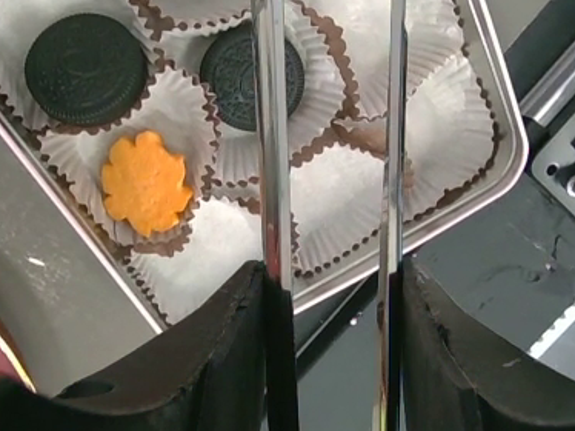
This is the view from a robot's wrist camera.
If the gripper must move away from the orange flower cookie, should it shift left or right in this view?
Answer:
Right
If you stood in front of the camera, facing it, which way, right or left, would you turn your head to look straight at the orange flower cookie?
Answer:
Right
